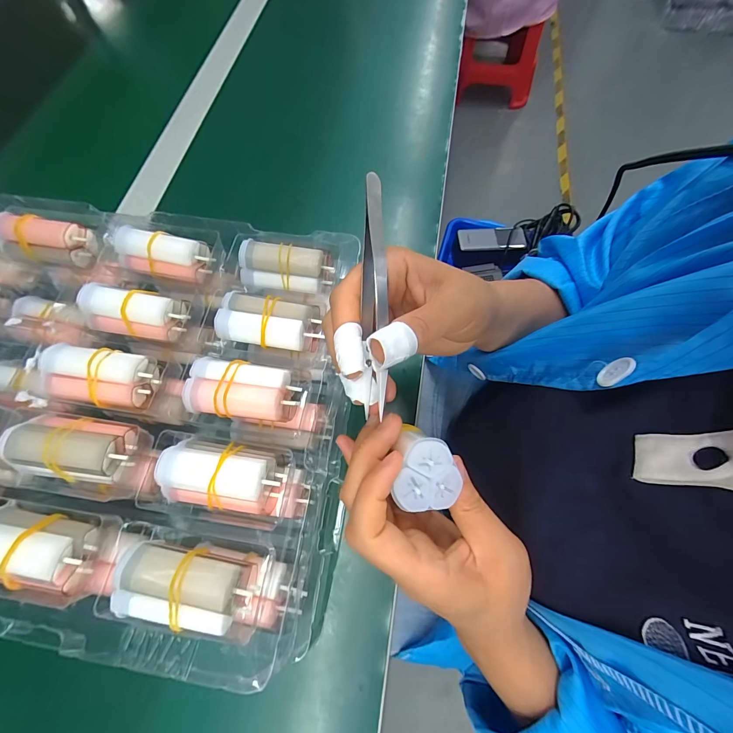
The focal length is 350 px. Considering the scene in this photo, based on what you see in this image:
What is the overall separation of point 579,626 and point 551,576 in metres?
0.024

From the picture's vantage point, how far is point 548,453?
21.9 centimetres

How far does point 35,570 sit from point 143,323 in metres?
0.150

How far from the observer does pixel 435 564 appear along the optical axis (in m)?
0.164

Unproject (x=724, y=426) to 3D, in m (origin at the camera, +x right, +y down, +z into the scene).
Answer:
(0.161, 0.027, 0.157)

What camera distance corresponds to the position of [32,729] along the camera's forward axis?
240mm

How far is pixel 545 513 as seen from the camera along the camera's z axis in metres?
0.211

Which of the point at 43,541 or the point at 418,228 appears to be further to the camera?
the point at 418,228

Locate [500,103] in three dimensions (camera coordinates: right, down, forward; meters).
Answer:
(0.622, -1.216, 1.613)

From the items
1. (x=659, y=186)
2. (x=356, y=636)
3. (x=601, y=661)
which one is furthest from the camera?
(x=659, y=186)

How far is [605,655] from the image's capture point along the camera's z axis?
16.5cm

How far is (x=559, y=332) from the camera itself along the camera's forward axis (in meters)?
0.213

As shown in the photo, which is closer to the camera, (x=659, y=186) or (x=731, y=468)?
(x=731, y=468)

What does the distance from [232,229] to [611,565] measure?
1.093 feet

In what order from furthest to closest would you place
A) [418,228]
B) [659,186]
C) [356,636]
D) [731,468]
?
[418,228] > [659,186] > [356,636] > [731,468]

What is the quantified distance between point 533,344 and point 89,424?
29.0 centimetres

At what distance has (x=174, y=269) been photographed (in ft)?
0.871

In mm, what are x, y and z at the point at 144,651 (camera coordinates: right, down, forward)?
(-109, 141, 172)

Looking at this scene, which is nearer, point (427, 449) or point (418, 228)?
point (427, 449)

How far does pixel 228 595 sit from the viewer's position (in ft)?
0.572

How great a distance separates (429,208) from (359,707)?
1.333ft

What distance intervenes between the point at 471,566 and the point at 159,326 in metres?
0.245

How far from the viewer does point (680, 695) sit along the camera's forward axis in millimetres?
136
